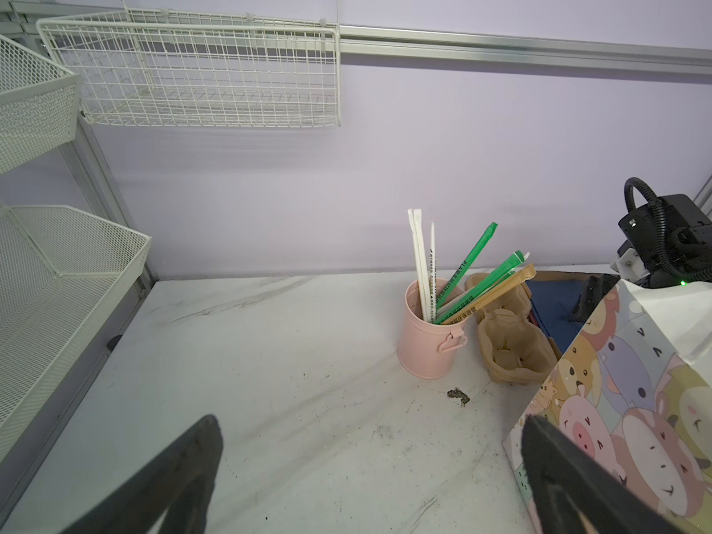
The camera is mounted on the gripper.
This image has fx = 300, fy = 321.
the cartoon-printed paper bag at pixel (675, 386) side relative to gripper (left/right) - Right
distance, fingertips to the pink mug at pixel (429, 343) - 33.5cm
sensor-to-cartoon-printed paper bag at pixel (675, 386) distance - 17.9cm
